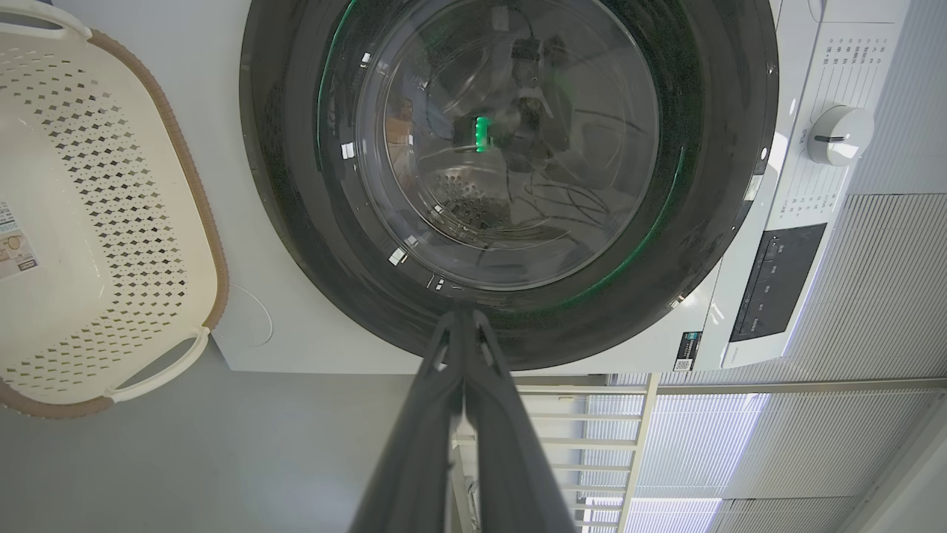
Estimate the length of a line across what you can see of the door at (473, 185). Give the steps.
Real size ~ 44.0 cm
Edges: (256, 185), (757, 185)
Size in the image = 757 - 256 = 501 px
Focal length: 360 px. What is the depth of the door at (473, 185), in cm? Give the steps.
Distance = focal length * real size / size in the image = 360 * 44.0 / 501 = 31.6 cm
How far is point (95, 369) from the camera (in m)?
0.297
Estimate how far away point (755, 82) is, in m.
0.258
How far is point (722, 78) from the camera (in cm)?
26.7
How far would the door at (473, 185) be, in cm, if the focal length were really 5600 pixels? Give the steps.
Distance = focal length * real size / size in the image = 5600 * 44.0 / 501 = 491.8 cm
